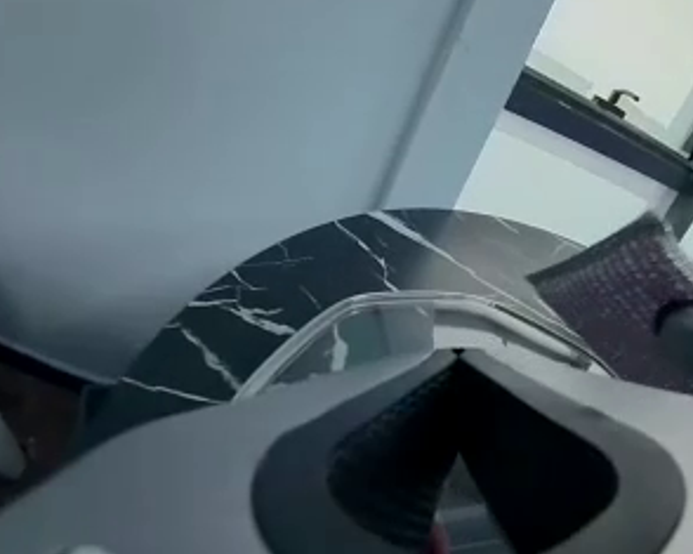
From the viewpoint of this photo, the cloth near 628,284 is 12 centimeters away.
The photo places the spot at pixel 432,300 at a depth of 30 centimeters.
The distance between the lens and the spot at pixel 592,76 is 62 centimeters.
